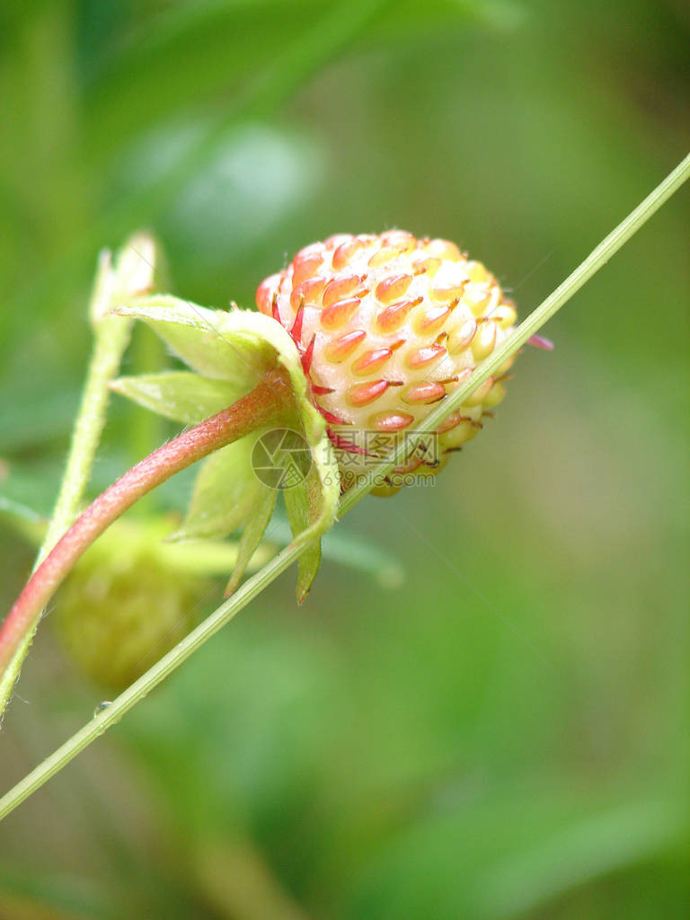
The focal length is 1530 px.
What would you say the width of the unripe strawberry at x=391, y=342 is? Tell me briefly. About 1.1 centimeters, judging by the image.
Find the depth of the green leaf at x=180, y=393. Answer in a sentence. It's 7.2 centimeters away.
